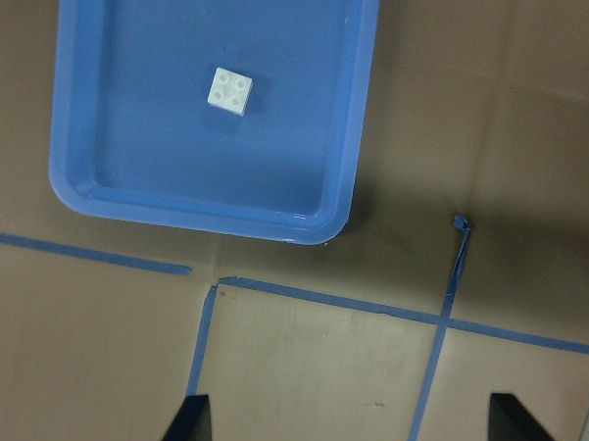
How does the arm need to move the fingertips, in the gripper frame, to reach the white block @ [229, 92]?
9.1 cm left, 15.7 cm up, 26.4 cm forward
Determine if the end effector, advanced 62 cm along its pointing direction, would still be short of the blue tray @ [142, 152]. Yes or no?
No
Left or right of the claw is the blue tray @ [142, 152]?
Left
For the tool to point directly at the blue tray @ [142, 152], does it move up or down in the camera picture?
Up
